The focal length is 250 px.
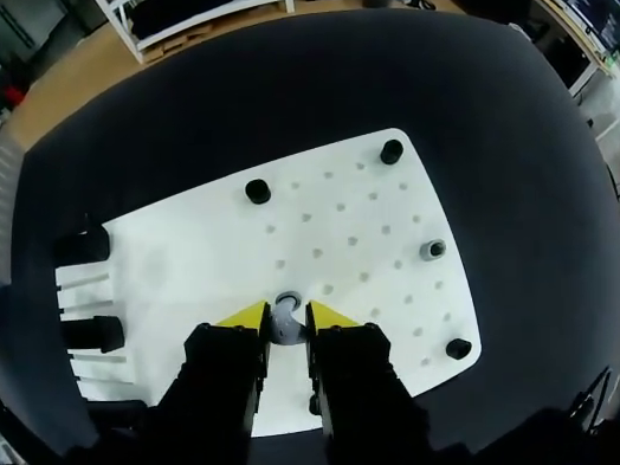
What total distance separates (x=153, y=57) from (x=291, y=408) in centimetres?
198.1

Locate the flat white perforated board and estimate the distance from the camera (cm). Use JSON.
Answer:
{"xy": [350, 223], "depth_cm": 13.5}

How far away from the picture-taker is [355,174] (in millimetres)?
141

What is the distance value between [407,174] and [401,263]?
0.174 ft

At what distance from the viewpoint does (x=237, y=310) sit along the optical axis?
127 mm

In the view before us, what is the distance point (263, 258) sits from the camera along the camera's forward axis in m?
0.133

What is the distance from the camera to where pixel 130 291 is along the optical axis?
12.9cm

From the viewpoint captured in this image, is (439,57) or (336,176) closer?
(336,176)

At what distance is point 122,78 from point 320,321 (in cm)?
207.3

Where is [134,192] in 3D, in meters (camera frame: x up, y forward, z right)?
(0.027, 0.150, -0.129)

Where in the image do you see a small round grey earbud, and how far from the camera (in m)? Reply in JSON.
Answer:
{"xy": [285, 329], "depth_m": 0.089}

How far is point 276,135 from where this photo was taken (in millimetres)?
154

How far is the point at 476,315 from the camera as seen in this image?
126 mm

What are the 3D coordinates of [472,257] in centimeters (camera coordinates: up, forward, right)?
(-1.8, 13.4, 10.3)

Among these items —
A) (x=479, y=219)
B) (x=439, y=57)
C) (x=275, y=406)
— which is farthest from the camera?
(x=439, y=57)

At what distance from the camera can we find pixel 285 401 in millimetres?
116

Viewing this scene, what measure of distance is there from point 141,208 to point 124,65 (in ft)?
6.917

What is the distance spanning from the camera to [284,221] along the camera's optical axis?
5.37 inches
